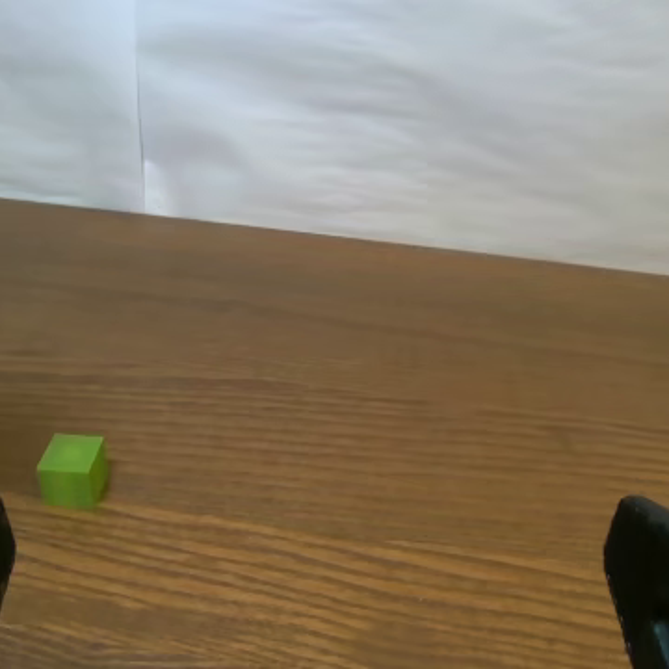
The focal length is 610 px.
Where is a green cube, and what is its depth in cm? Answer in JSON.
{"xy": [71, 471], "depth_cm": 30.5}
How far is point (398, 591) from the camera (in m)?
0.288
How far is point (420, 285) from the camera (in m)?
0.558
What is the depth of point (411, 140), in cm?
57.4
